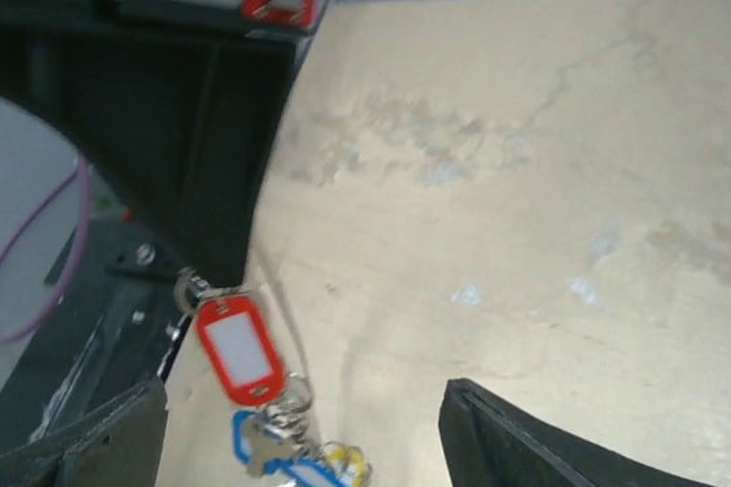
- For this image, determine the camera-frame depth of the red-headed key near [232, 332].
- 194 mm
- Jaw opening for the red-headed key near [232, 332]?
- 21 mm
